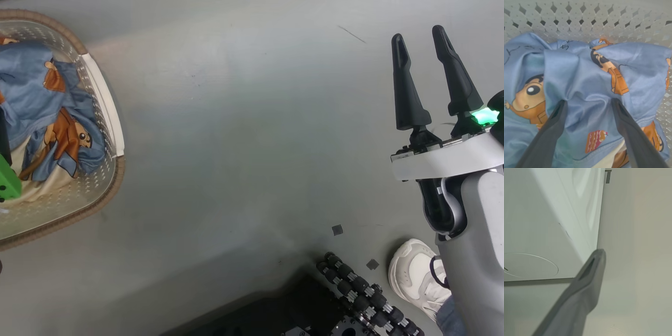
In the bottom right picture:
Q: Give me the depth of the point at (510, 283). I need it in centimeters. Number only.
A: 48.0
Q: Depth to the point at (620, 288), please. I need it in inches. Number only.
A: 16.0
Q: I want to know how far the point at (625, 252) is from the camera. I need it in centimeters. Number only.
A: 45.5
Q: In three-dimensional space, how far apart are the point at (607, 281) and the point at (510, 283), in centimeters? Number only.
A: 21.6
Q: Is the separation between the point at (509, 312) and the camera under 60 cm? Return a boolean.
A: True
